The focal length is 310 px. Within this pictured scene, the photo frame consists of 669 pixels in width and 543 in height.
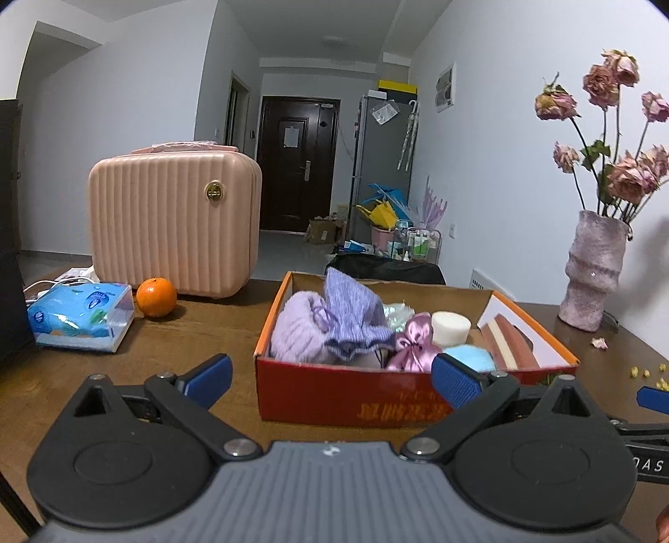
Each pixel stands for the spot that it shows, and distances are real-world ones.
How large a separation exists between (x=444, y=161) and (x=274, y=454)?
2.288 m

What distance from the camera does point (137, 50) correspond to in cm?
193.0

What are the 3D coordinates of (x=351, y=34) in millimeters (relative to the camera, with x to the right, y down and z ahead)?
(213, -2848, 2798)

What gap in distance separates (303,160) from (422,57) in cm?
247.7

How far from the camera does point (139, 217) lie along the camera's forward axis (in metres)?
0.420

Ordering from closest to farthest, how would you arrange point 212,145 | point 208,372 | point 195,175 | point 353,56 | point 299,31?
point 208,372
point 195,175
point 212,145
point 299,31
point 353,56

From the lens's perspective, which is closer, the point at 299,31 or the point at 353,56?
the point at 299,31

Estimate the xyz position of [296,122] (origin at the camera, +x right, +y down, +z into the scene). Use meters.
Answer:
(-0.557, -2.384, 4.296)

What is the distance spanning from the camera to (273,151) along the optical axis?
4.439 meters

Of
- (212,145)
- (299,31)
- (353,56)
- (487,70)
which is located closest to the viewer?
(212,145)

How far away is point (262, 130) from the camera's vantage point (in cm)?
432.0

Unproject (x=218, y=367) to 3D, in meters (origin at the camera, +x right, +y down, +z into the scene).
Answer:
(-0.048, 0.037, 0.122)

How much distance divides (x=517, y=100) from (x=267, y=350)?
145.8cm

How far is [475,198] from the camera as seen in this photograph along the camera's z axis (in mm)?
1549

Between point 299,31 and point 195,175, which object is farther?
point 299,31

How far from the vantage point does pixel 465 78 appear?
1.570 metres

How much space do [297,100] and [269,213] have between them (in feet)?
6.047

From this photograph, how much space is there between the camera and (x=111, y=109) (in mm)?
2101

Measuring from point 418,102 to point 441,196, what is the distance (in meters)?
1.297

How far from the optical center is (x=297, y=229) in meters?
4.859

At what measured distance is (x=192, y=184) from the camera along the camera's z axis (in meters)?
0.412

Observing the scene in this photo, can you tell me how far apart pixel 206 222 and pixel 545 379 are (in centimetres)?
47.4

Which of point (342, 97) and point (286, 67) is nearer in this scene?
point (286, 67)
